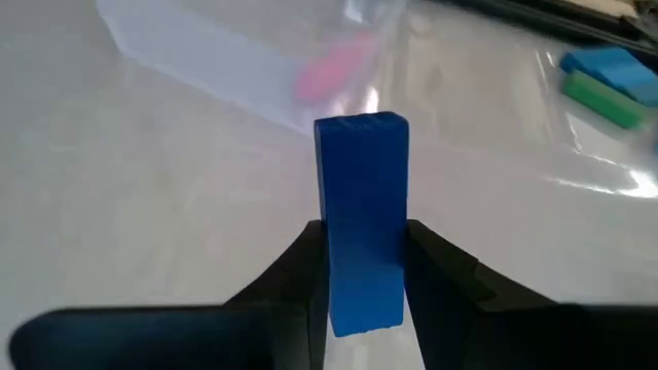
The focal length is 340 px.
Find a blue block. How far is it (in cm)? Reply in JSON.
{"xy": [362, 142], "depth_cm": 8.9}
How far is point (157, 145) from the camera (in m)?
0.21
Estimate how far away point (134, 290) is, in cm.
16.0
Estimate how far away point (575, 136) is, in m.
0.30
